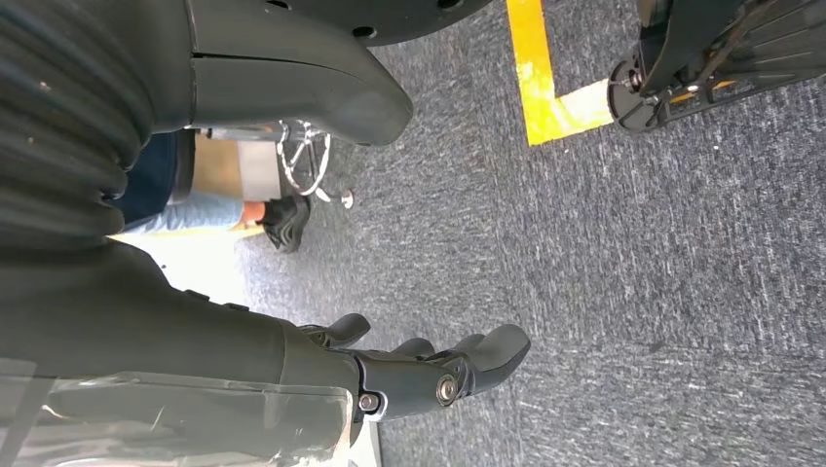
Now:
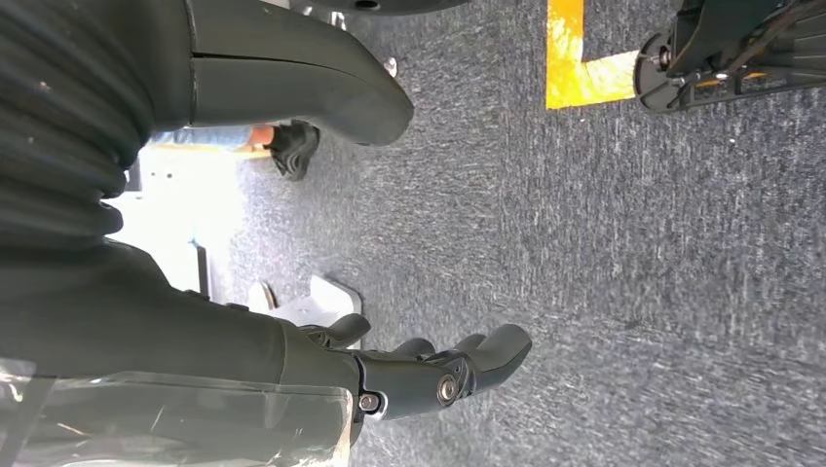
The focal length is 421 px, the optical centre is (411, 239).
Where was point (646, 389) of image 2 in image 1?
[686, 414]
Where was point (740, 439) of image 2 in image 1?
[801, 455]
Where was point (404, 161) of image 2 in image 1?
[397, 217]
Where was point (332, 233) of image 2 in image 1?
[333, 299]
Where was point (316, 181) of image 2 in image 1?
[311, 250]
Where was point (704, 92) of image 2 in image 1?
[679, 107]
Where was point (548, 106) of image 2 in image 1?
[531, 143]
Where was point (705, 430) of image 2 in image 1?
[760, 451]
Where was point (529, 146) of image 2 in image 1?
[518, 183]
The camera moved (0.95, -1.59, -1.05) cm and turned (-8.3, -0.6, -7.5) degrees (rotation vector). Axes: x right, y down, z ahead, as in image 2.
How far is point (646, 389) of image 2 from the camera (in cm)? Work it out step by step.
Match in image 1: (686, 414)
Lens distortion: small
Corrected for the turn = (686, 414) rotated by (8.3, 0.6, 7.5) degrees = (657, 379)
Parallax in x = 657 - 646 = 11 px
Pixels from centre = 657 - 411 = 246 px
Depth = (focal length * move right - pixels from centre * move ahead) / parallax = (421 * 0.95 - 246 * (-1.05)) / 11 = (399.95 - (-258.3)) / 11 = 658.25 / 11 = 59.8 cm
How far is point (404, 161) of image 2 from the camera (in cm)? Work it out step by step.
Match in image 1: (397, 217)
Lens distortion: small
Corrected for the turn = (397, 217) rotated by (8.3, 0.6, 7.5) degrees = (408, 154)
Parallax in y = 154 - 161 = -7 px, too small to triangulate
Estimated depth ~ 101.9 cm
